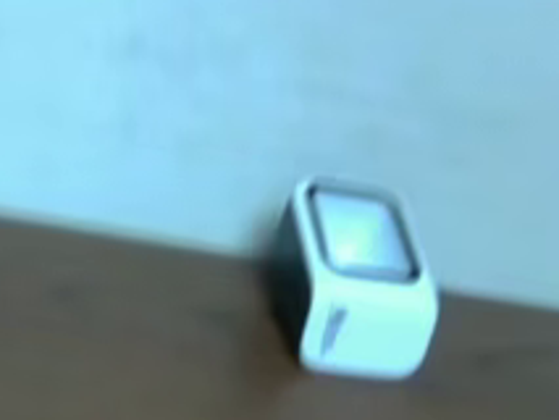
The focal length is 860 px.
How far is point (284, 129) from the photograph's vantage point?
643mm

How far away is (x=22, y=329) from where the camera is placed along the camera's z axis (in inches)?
19.86

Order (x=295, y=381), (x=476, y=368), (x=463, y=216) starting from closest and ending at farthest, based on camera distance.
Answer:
(x=295, y=381) → (x=476, y=368) → (x=463, y=216)

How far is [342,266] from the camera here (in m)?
0.565

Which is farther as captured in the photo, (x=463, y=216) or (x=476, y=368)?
(x=463, y=216)

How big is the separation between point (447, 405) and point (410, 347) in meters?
0.049

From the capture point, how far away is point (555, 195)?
719 mm

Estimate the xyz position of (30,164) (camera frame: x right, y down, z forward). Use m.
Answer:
(-0.183, -0.034, 0.609)

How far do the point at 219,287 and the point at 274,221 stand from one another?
0.077 meters

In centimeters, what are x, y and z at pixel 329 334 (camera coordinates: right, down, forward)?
(2.9, 7.9, 55.2)

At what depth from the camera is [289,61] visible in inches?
24.42

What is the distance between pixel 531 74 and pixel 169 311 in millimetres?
309

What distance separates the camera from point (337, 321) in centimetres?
55.0

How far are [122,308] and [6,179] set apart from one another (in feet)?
0.454

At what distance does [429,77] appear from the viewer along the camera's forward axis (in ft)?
2.131

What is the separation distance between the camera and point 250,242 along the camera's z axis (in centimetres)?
67.8

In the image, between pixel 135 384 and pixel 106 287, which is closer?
pixel 135 384

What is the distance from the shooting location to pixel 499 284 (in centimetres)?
74.9

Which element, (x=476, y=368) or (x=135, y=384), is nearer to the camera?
(x=135, y=384)

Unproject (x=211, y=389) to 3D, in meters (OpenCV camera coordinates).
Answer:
(-0.042, 0.109, 0.514)

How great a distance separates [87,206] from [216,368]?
17.6cm

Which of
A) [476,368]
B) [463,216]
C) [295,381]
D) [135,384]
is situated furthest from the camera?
[463,216]

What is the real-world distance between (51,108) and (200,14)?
0.122 m
